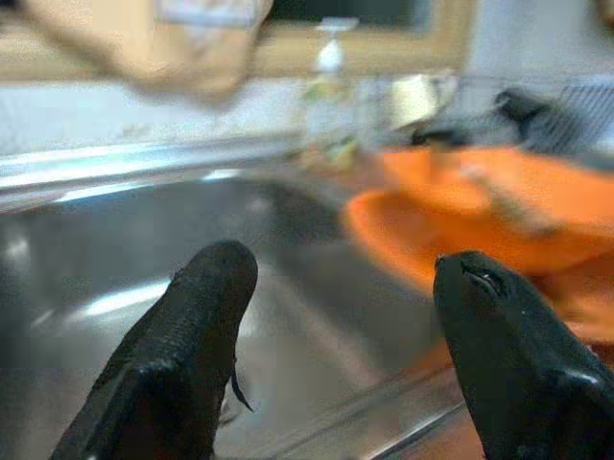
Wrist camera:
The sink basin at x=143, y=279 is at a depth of four hundred ninety-two millimetres.
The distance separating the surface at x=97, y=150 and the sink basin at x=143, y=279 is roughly one hundred seventy-nine millimetres.
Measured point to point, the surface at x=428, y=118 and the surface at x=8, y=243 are five hundred fifty-four millimetres apart.
